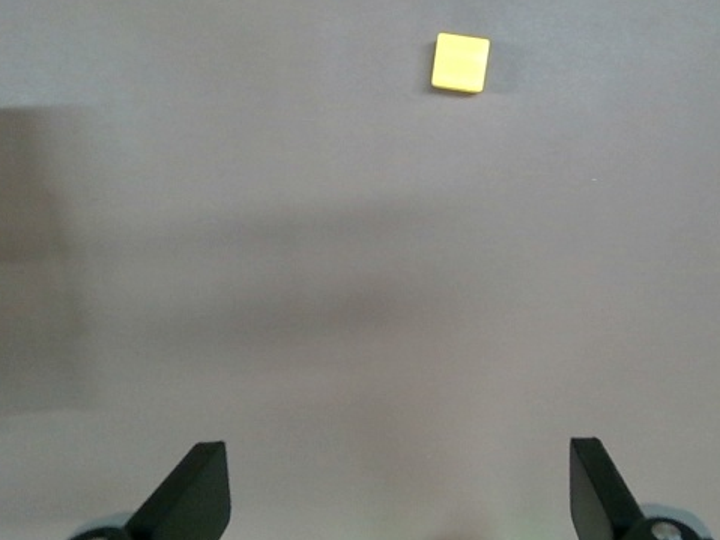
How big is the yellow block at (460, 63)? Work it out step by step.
Physical size: about 5.2 cm
Opposite edges: (456, 91), (464, 36)
Apparent size = sqrt((464 - 456)^2 + (91 - 36)^2) = 56 px
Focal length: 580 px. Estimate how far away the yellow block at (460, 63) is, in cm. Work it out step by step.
Distance from the camera = focal length * physical size / apparent size = 580 * 5.2 / 56 = 53.9 cm
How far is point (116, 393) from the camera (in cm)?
68.1
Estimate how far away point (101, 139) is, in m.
0.62
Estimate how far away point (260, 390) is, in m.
0.68
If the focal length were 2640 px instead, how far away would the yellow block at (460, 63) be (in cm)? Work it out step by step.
Distance from the camera = focal length * physical size / apparent size = 2640 * 5.2 / 56 = 245.1 cm
